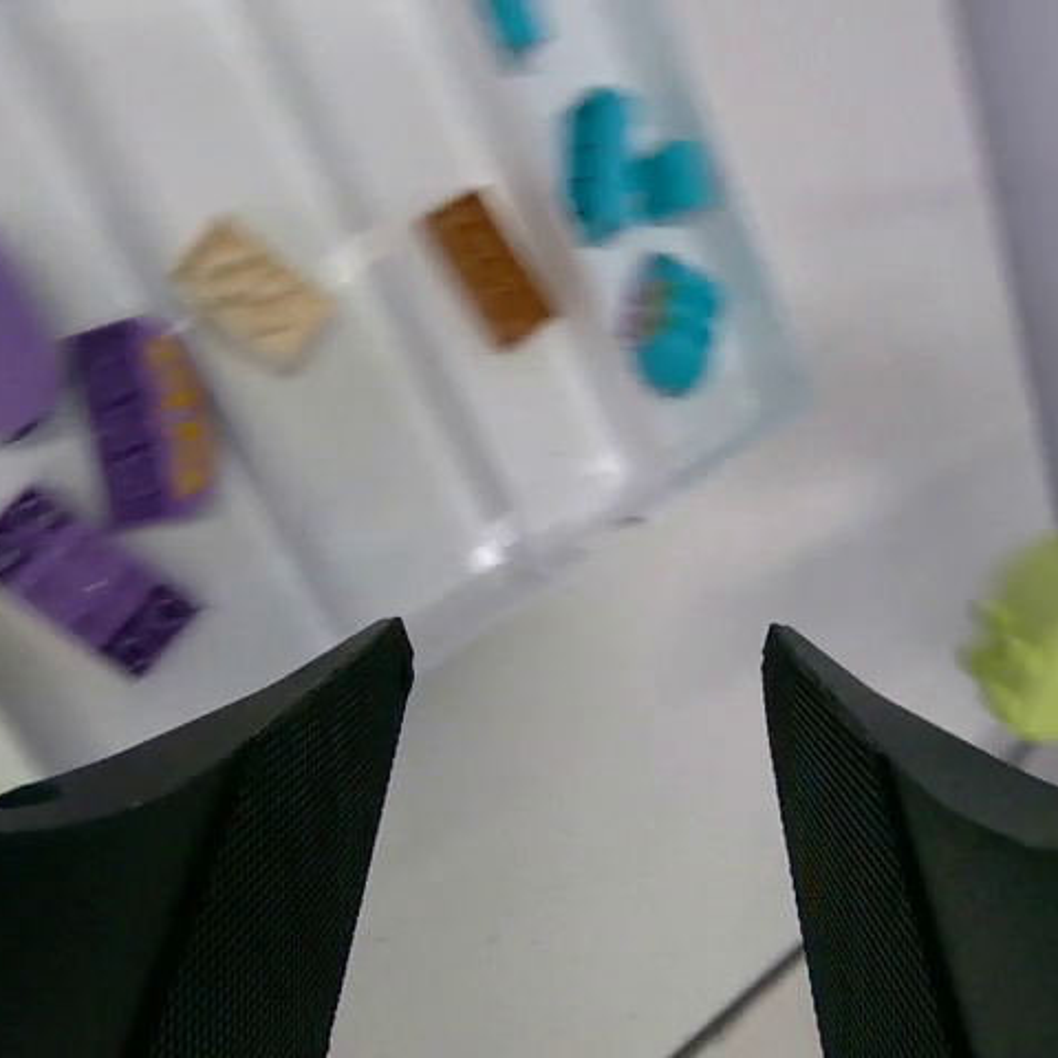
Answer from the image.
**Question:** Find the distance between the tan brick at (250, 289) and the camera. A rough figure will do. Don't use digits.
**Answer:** Thirteen inches.

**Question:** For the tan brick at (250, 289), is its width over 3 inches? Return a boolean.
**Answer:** False

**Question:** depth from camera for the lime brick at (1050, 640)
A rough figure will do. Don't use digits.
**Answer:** Nine inches.

